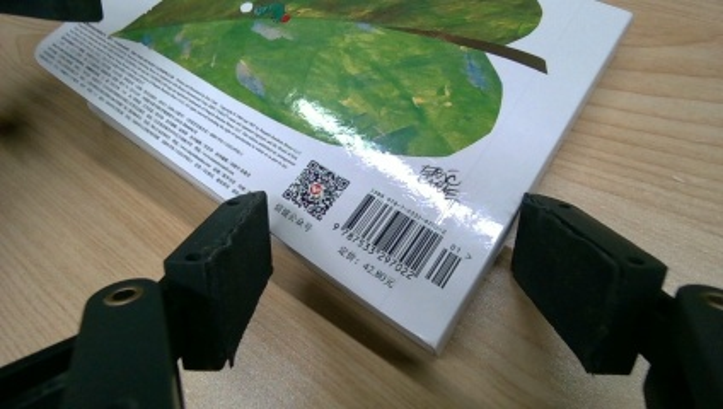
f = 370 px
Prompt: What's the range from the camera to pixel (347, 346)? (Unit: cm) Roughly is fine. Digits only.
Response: 10

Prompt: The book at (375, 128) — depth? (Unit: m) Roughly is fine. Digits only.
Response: 0.10

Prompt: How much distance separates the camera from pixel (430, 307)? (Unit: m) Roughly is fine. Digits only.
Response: 0.08

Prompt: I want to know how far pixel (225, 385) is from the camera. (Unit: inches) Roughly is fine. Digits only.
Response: 4

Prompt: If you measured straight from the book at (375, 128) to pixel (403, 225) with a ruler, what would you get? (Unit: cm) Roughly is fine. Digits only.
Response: 3

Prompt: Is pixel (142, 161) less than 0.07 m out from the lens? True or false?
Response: false

